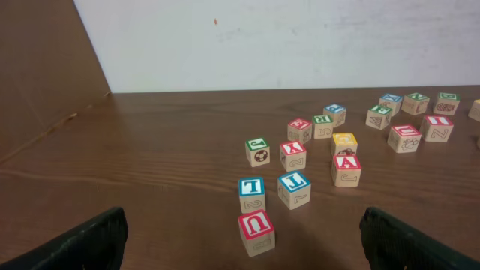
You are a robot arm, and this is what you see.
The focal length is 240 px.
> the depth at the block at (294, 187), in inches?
11.3 in
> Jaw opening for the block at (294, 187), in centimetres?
4.2 cm
